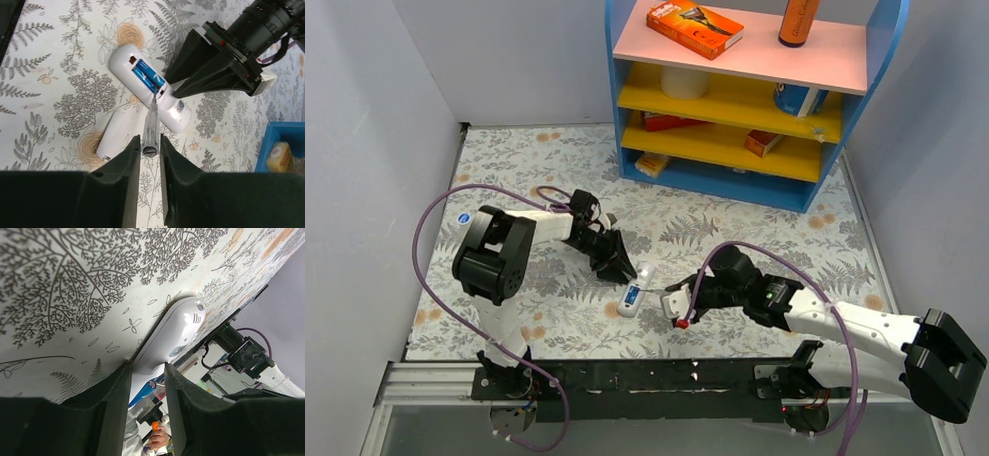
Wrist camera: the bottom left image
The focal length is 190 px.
<question>What distance is the remote at column 175, row 330 from the camera at? Measure in cm.</question>
<answer>around 12.5 centimetres</answer>
<question>To get my fingers lined up with the remote at column 175, row 330, which way and how far do I move sideways? Measure in cm.</question>
<answer>1.9 centimetres to the right</answer>
